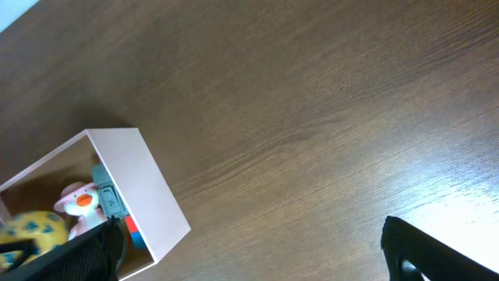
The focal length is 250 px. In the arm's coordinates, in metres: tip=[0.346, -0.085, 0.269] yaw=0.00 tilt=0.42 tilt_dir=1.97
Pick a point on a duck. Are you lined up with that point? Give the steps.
Duck: pixel (79, 202)
Going straight down, the gripper lands at: (282, 156)
Offset right in the image ≈ -0.304 m
Offset up in the image ≈ -0.073 m
Image right, in the arm's axes = (cos(yaw), sin(yaw)) = (cos(0.00), sin(0.00)) = (1.000, 0.000)
Image up, in the arm's axes = (-sin(yaw), cos(yaw)) = (0.000, 1.000)
Move = offset right · image right + offset up · image up = -0.304 · (1.000, 0.000) + (-0.073) · (0.000, 1.000) = (-0.304, -0.073) m
New position = tip + move = (0.346, -0.085) + (-0.304, -0.073) = (0.042, -0.158) m
Distance to move = √((-0.304)² + (-0.073)²) = 0.313 m
Lined up (within 0.02 m)? 0.313 ≥ 0.02, so no
